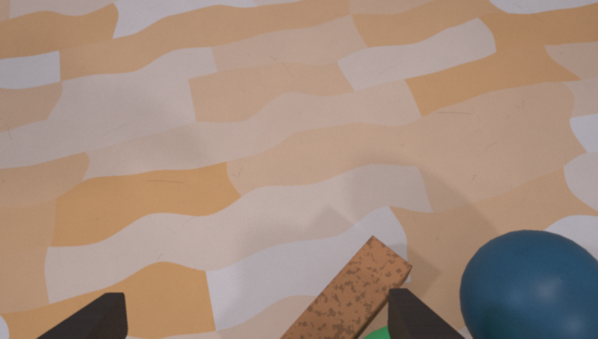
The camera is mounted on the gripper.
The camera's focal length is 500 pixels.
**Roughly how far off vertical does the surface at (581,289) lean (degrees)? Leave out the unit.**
79

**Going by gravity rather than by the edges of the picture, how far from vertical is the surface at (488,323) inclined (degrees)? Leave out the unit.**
24

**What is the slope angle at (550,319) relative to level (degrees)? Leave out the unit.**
36

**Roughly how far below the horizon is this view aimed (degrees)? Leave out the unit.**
58

